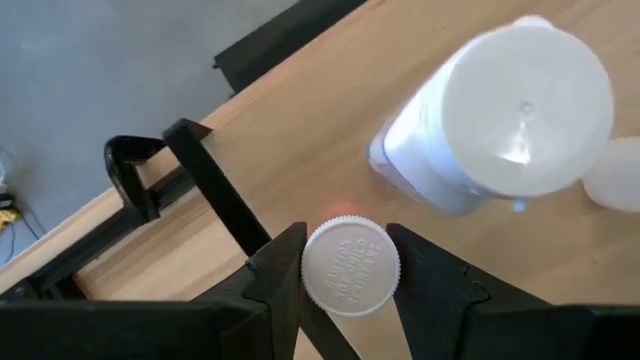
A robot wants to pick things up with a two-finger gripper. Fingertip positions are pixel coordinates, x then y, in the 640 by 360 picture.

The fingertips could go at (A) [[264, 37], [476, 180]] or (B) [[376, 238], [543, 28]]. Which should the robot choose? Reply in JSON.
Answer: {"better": "B", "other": "finger_hits_object"}

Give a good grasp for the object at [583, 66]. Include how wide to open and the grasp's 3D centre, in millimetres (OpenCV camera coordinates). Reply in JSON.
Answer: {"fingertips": [[390, 64], [529, 204]], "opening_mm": 62, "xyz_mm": [43, -15, 100]}

